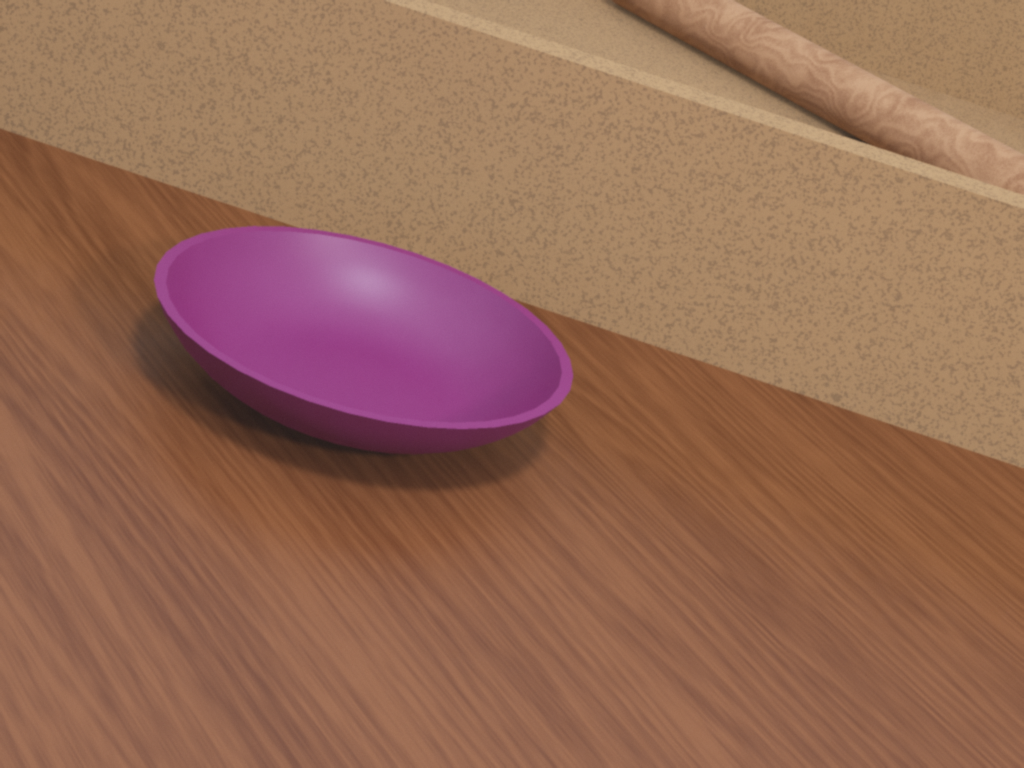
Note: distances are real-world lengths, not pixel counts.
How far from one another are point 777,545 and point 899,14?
1.609ft

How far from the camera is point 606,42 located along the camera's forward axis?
0.95 m

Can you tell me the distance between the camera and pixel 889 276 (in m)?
0.66

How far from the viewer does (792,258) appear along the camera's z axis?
0.67 m

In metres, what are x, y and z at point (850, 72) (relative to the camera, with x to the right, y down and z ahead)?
(0.136, -0.125, 0.921)

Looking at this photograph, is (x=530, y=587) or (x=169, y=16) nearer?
(x=530, y=587)

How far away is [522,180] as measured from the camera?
67.1cm

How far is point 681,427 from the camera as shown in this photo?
0.64 meters

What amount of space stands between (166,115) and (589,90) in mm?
128

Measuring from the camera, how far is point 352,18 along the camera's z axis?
0.66 meters

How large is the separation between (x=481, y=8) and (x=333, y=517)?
0.45 meters

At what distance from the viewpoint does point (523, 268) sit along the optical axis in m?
0.68

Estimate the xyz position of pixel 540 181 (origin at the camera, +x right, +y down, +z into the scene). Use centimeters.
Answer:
(0.8, -5.9, 67.0)

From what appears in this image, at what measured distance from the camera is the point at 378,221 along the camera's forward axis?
684 millimetres

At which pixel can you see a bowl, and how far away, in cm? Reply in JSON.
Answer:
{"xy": [360, 339], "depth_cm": 61.9}

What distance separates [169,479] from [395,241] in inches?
6.80

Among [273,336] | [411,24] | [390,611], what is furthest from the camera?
[411,24]

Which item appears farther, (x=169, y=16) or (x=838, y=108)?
(x=838, y=108)
